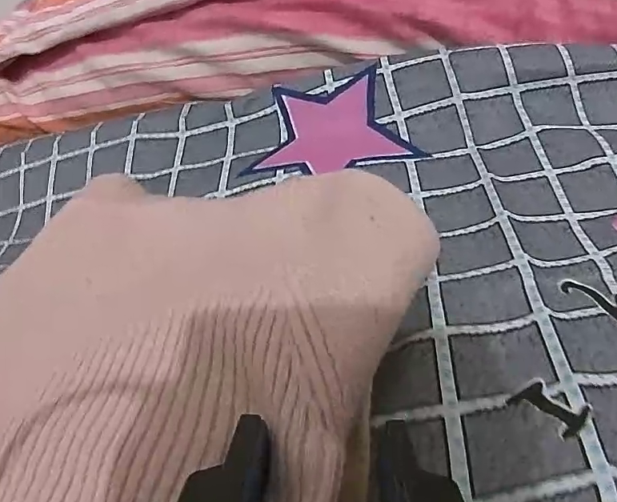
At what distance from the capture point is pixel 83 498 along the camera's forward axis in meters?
0.101

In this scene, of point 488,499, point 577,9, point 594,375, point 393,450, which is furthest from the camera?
point 577,9

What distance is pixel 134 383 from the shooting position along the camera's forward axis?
5.21 inches

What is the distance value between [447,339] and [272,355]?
0.081 m

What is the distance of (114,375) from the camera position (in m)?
0.137

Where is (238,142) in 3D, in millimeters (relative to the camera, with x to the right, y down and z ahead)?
(-53, -83, 368)

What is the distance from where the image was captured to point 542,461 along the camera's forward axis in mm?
124

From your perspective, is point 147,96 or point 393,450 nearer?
point 393,450

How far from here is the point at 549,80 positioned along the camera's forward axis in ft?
0.964

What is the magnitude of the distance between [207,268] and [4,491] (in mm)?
108

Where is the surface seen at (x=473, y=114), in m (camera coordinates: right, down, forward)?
(0.108, -0.093, 0.308)

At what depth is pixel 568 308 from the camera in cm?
18.1

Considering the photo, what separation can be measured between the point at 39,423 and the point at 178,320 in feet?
0.182

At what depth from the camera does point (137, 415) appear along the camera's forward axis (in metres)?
0.122

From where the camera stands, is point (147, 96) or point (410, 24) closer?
point (410, 24)

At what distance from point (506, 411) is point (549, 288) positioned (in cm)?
7.3

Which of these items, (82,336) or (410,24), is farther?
(410,24)

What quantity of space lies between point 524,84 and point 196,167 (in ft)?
0.794

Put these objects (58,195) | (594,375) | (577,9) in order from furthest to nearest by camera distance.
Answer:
(58,195) > (577,9) > (594,375)

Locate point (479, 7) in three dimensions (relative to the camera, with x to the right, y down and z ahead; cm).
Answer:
(12.2, -18.2, 31.7)

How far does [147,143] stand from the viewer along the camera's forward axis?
0.385 meters

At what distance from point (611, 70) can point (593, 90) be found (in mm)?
22

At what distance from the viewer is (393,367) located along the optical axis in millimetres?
179
